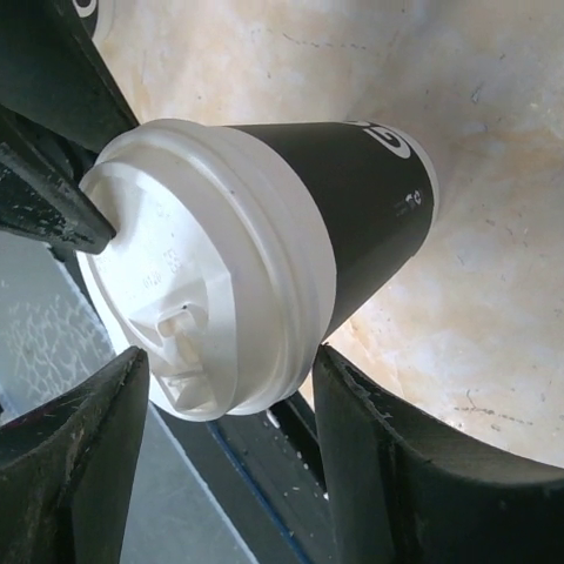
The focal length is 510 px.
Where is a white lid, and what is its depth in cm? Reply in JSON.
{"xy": [210, 279], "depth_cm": 12.2}
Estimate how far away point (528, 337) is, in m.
0.199
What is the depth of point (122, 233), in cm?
14.5
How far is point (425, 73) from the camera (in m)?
0.192
